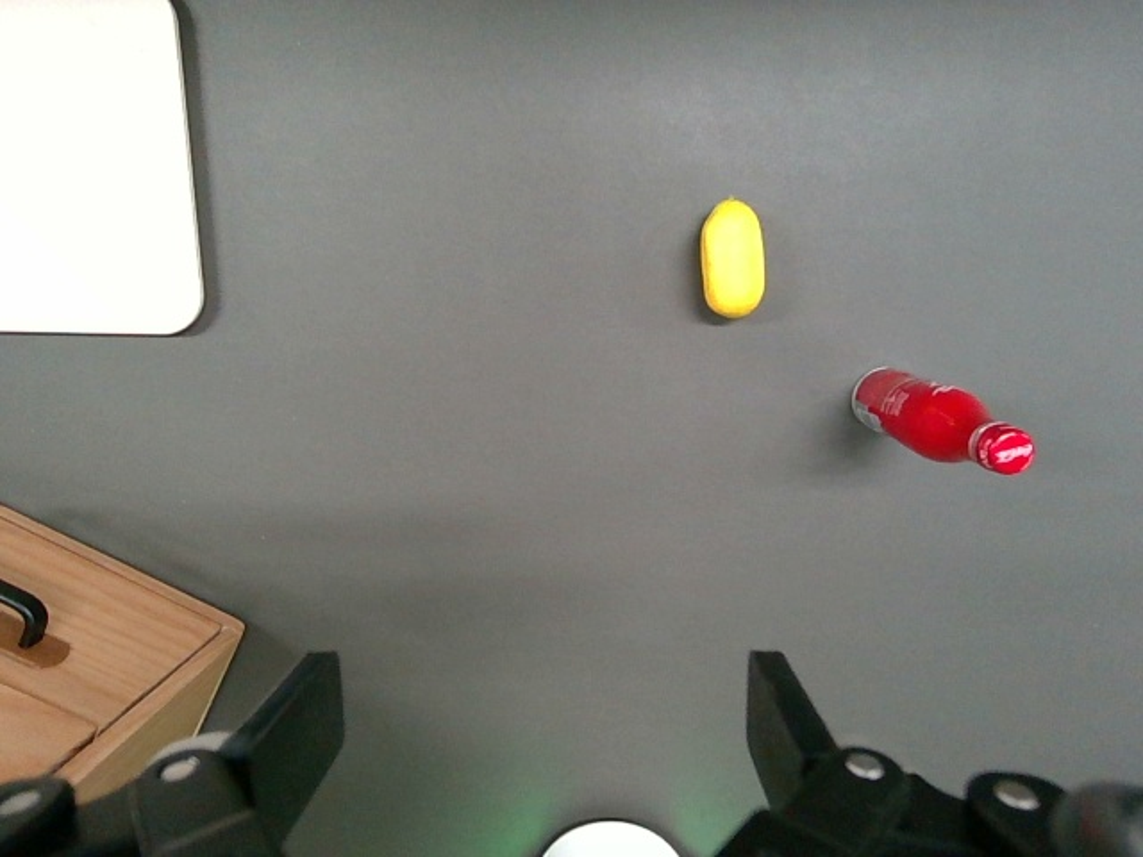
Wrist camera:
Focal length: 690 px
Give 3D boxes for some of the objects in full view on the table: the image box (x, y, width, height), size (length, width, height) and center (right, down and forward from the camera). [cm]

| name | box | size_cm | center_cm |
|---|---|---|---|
| red bottle | [852, 368, 184, 107] | [4.4, 4.0, 19.0] | [24.1, -1.2, 47.6] |

